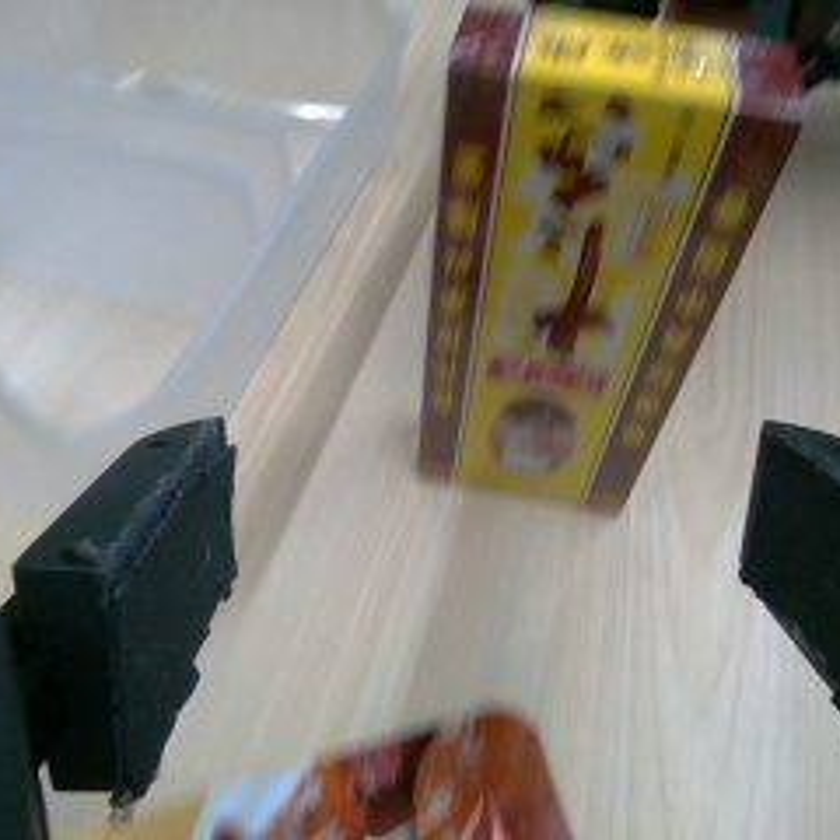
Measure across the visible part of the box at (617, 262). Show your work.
True size ≈ 5.8 cm
Edge pixels: (436, 235), (730, 279)
Apparent size = √((730 - 436)² + (279 - 235)²) = 297 px
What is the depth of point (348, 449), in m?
0.22
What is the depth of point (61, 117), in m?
0.23
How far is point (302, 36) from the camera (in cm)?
30.9
